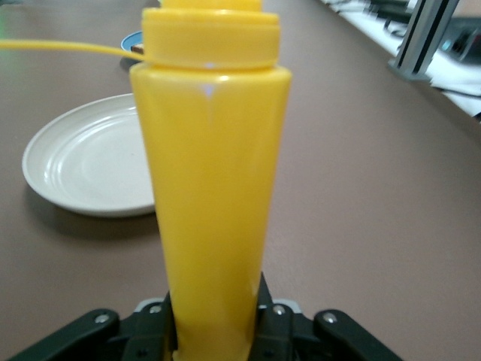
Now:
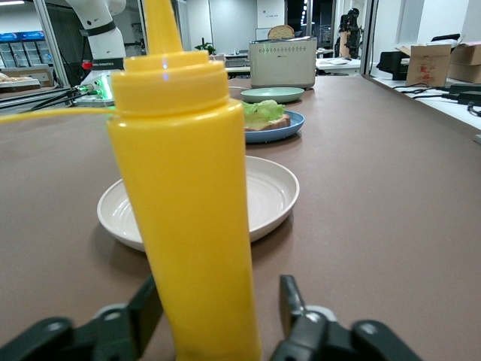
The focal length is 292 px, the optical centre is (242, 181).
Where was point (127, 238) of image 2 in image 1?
[68, 204]
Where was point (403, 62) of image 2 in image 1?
out of view
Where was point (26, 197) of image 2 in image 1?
out of view
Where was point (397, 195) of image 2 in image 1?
[323, 129]
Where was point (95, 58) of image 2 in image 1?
out of view
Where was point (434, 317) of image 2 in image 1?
[349, 240]
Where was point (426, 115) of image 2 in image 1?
[348, 35]
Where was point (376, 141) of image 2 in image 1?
[303, 68]
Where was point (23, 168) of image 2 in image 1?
out of view
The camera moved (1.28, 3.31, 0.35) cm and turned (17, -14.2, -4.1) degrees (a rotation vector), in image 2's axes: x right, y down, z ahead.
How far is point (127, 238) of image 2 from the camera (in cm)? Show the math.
Same point in image 1: (68, 204)
Lens distortion: small
Without the rotation = (68, 204) rotated by (-17, 14.2, 4.1) degrees = (144, 279)
Disparity in y = 279 - 238 = 41 px
Pixels from centre = 279 - 181 = 98 px
Depth = (focal length * move down - pixels from centre * move ahead) / disparity = (292 * 3.31 - 98 * 0.35) / 41 = (966.52 - 34.3) / 41 = 932.22 / 41 = 22.7 cm
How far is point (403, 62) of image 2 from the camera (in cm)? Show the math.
Same point in image 1: out of view, so can't triangulate
Depth ≈ 129.0 cm
